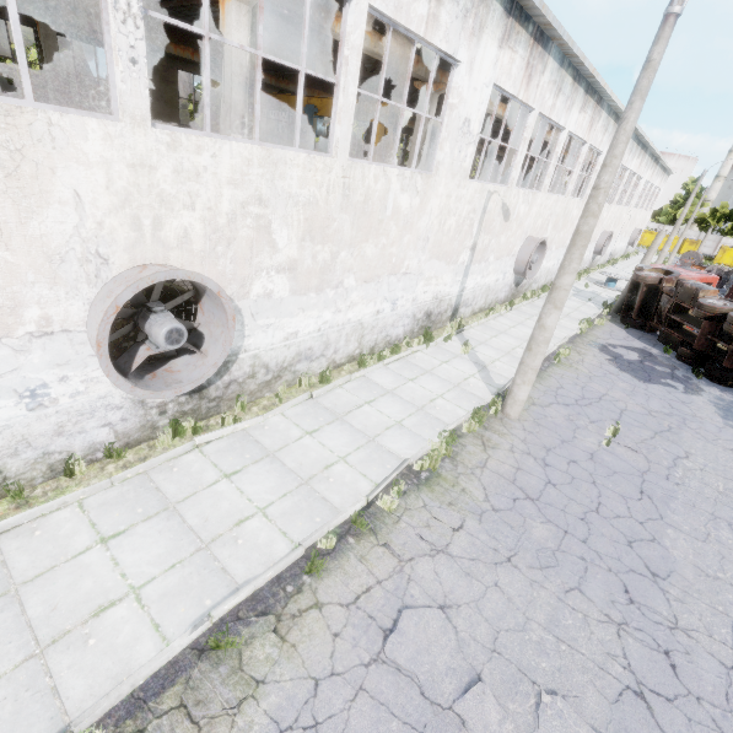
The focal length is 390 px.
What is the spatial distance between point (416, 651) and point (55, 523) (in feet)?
17.9

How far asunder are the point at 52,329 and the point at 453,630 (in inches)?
277

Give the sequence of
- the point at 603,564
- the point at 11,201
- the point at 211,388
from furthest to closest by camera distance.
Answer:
1. the point at 211,388
2. the point at 603,564
3. the point at 11,201

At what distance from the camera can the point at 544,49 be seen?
500 inches

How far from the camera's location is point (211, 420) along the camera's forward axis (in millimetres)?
8468

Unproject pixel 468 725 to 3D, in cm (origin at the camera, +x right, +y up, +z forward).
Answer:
(117, -411, 459)

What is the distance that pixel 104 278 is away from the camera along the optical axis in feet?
19.0

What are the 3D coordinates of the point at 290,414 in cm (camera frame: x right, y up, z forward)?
(-177, -110, 912)

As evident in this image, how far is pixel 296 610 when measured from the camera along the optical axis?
5.35 meters

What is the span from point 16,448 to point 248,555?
151 inches

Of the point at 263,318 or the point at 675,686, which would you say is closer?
the point at 675,686

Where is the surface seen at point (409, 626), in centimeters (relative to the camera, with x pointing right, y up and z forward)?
(58, -349, 535)

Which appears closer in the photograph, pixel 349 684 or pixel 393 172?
pixel 349 684

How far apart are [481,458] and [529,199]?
13334 mm

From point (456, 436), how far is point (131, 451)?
672cm

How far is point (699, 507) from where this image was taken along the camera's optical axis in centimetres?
867

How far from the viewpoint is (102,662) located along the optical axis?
450 cm

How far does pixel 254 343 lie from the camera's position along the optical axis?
8.59 m

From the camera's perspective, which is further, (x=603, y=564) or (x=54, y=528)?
(x=603, y=564)

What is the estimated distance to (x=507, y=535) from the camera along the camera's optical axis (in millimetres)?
7088

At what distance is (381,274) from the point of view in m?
11.1

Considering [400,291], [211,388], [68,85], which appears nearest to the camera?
[211,388]

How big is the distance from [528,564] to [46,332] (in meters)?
8.25
